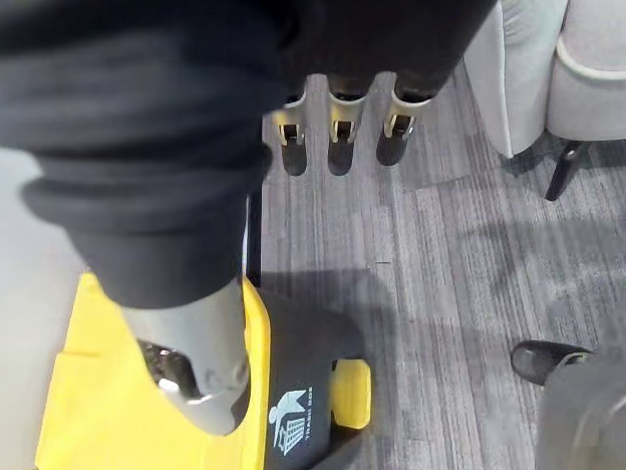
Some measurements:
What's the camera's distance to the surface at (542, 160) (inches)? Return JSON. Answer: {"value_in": 23.8}
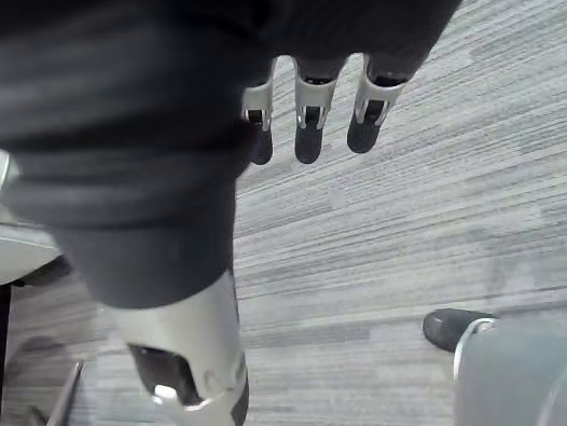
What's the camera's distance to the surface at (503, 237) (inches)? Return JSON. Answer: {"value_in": 20.7}
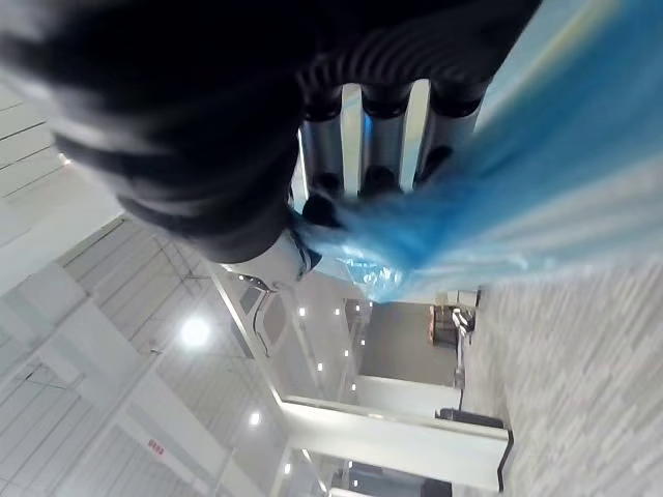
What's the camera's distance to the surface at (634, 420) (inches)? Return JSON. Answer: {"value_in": 47.1}
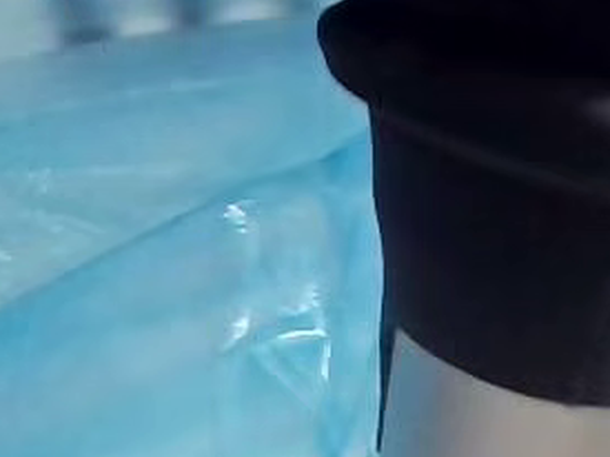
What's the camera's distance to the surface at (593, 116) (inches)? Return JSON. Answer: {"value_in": 2.4}
